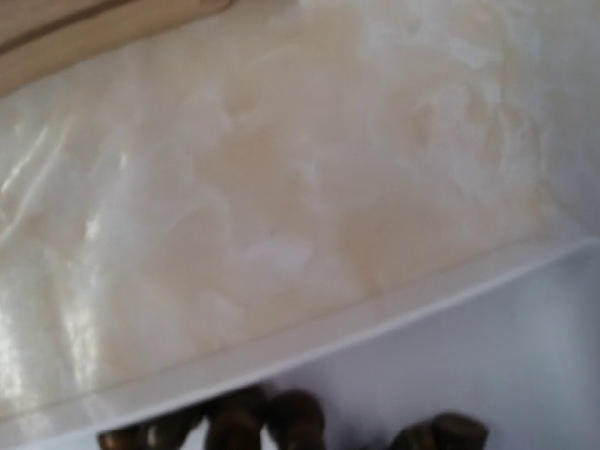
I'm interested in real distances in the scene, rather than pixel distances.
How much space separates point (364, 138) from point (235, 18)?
5.1cm

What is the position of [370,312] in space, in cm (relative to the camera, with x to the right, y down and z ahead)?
(1.9, 2.4, 13.6)

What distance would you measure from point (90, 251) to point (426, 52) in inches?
4.43

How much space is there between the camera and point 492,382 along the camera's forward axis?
5.40 inches

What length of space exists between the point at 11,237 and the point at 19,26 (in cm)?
5.8

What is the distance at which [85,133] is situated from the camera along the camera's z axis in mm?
132

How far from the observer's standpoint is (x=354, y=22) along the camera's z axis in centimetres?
14.0

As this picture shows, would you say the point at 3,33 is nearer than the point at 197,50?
Yes

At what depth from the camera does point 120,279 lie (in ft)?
0.432

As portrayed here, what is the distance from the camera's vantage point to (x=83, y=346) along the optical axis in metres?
0.130

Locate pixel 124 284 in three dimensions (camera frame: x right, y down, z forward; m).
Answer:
(-0.048, 0.016, 0.132)

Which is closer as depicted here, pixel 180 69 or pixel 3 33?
pixel 3 33

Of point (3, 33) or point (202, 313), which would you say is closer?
point (3, 33)

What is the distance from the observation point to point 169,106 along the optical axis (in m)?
0.134

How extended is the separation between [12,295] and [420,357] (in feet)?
0.385

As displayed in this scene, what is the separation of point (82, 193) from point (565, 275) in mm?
145

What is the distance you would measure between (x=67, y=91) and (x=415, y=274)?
0.112 metres

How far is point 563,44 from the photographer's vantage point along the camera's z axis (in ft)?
0.476

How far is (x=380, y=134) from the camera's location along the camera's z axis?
0.456ft

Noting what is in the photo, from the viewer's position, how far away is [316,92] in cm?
13.8

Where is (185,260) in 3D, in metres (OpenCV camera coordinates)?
(-0.031, 0.010, 0.133)
